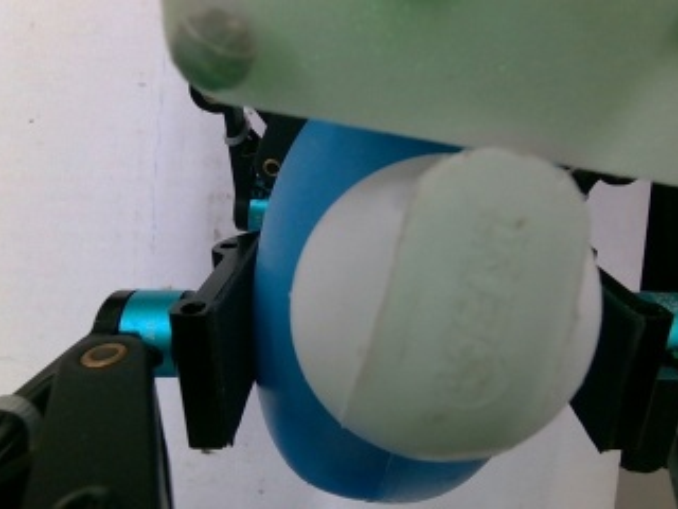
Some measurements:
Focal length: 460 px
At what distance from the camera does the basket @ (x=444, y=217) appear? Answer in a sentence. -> I can't tell, because I don't see any basket.
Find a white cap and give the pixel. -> (x=450, y=308)
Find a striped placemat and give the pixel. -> I can't see the striped placemat here.
